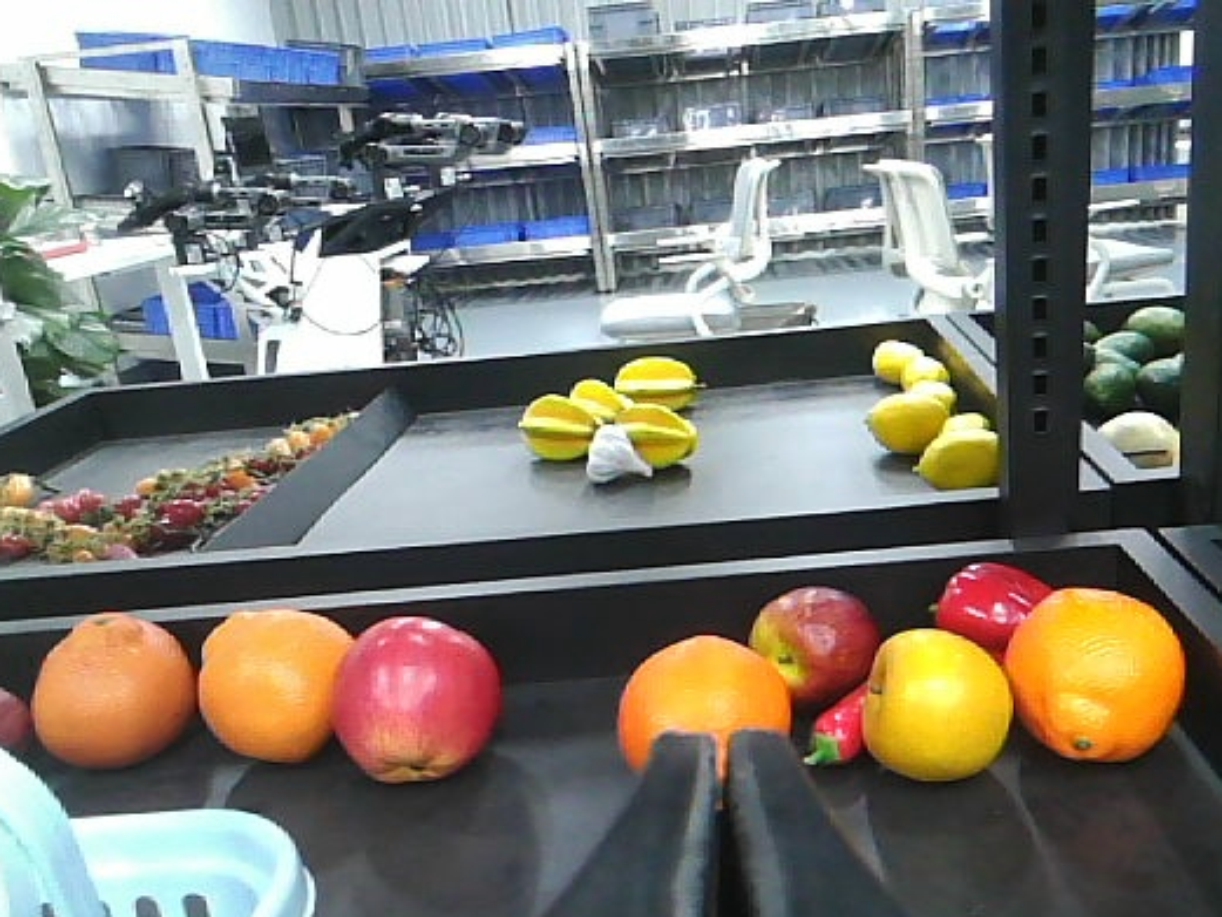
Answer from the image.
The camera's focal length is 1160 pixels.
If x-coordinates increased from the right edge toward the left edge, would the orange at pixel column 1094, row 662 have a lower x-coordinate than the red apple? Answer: Yes
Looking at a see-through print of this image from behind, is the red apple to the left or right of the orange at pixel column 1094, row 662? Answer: Right
